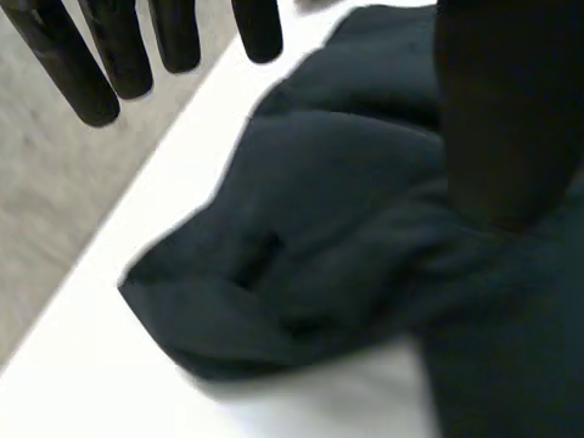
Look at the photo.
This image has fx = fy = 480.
Q1. Which one is closer to the lens, the spot at (202, 394) or the spot at (71, 206), in this image?
A1. spot at (202, 394)

Q2. Which one is closer to the lens, the spot at (162, 157) or the spot at (202, 195), in this image?
A2. spot at (202, 195)

Q3. Which one is closer to the lens, the spot at (84, 284) or the spot at (225, 28), in this image?
A3. spot at (84, 284)

